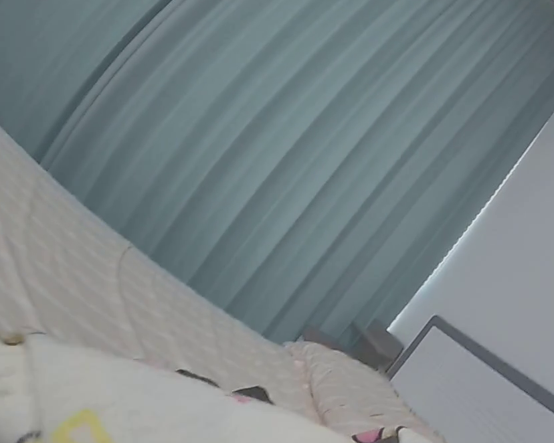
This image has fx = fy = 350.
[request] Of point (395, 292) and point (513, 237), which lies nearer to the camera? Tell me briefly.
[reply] Point (395, 292) and point (513, 237) differ in depth, and the closer of them is point (513, 237).
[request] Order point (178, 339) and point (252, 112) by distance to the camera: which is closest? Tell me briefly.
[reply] Looking at point (178, 339) and point (252, 112), the camera sits closer to point (178, 339).
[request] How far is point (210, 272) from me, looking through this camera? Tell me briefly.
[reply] The depth of point (210, 272) is 5.2 ft.
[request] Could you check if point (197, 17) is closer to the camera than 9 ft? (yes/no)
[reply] Yes
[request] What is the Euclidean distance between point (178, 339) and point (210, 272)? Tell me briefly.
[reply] A string stretched from point (178, 339) to point (210, 272) would measure 2.3 ft.
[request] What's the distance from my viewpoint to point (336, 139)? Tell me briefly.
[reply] Relative to the camera, point (336, 139) sits at a depth of 5.1 ft.
